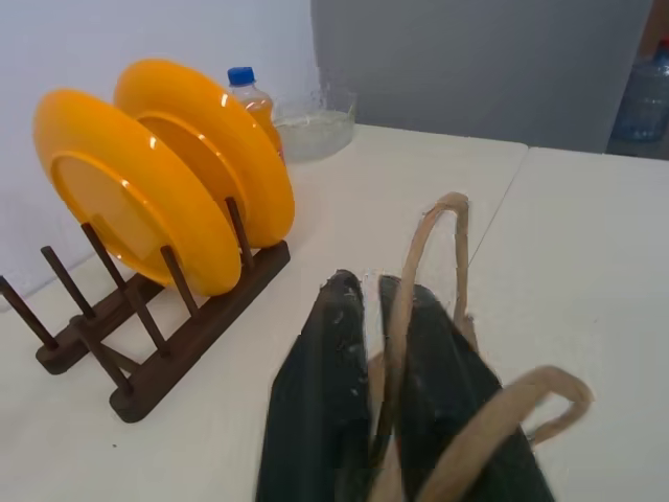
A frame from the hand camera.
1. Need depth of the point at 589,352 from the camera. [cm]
28.7 cm
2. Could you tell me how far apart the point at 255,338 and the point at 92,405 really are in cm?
12.9 cm
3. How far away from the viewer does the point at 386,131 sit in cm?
64.5 cm
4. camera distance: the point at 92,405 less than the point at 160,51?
Yes
